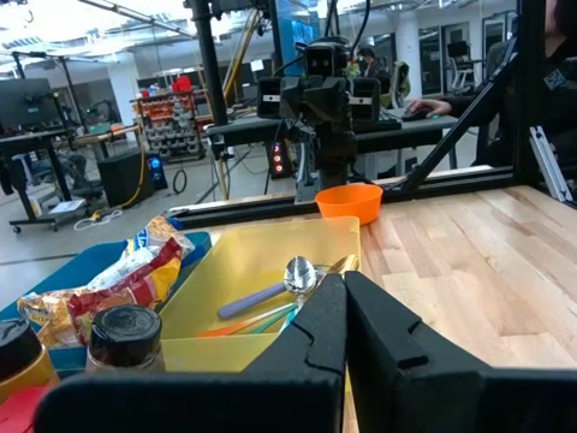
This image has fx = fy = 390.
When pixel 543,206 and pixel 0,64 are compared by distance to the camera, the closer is pixel 543,206.
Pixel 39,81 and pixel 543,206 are four hundred fifty-three centimetres apart.
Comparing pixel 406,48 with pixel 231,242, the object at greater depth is pixel 406,48.
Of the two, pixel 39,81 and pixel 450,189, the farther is pixel 39,81.
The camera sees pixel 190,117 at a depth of four hundred eighty-four centimetres.
